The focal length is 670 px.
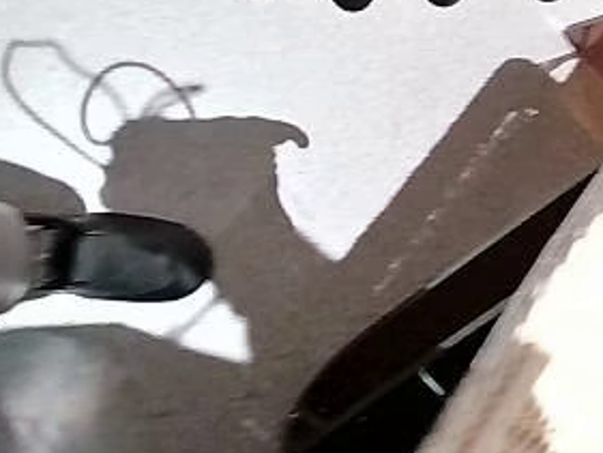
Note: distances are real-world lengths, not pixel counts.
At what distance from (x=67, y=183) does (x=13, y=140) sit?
5.0 cm

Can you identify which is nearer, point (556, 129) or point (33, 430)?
point (33, 430)

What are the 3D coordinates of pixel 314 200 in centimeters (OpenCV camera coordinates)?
(1.2, -2.3, 58.8)

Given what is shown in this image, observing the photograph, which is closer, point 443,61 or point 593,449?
point 593,449

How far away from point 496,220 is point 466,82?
0.442 ft

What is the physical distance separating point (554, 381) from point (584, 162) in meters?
0.445

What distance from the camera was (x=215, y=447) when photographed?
570 millimetres

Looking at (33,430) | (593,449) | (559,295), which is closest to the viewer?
(559,295)

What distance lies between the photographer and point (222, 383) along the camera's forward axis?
572mm

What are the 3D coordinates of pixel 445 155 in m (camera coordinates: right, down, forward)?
(0.135, -0.067, 0.614)

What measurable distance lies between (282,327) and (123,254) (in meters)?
0.148

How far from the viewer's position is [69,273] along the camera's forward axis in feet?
1.657

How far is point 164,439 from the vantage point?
1.843 feet

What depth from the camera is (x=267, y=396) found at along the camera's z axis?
0.580 meters

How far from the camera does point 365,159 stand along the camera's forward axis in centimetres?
59.7

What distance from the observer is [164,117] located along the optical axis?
562 millimetres

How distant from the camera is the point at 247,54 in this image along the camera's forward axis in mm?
575

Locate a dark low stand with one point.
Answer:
[438, 312]
